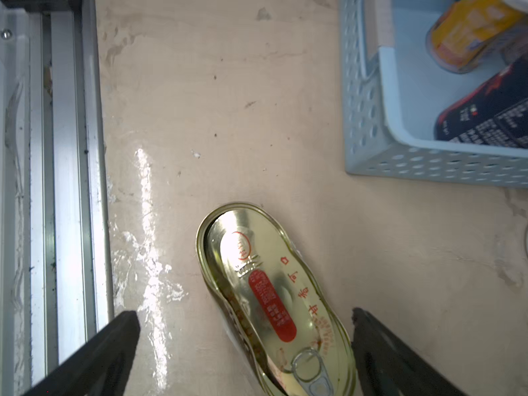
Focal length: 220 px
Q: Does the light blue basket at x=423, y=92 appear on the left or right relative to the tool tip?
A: right
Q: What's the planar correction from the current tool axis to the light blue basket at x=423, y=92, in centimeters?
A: right by 19.4 cm and up by 7.5 cm
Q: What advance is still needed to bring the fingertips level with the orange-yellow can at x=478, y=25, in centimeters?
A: roughly 19.4 cm
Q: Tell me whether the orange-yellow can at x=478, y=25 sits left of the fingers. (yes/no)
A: no
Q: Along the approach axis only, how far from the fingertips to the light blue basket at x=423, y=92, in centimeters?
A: roughly 20.9 cm
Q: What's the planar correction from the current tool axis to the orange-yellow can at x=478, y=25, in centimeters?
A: right by 21.7 cm and up by 12.9 cm
